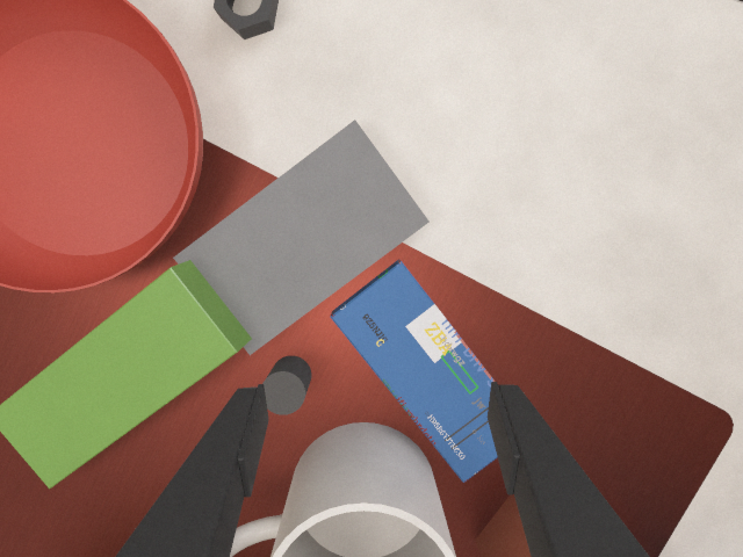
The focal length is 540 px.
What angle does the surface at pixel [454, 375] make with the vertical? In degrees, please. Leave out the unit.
90

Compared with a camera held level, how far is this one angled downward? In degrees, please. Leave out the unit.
84

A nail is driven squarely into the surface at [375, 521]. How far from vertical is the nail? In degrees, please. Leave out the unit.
0

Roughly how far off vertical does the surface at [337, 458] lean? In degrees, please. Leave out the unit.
0

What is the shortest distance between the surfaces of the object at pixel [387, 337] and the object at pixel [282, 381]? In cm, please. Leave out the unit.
2.7

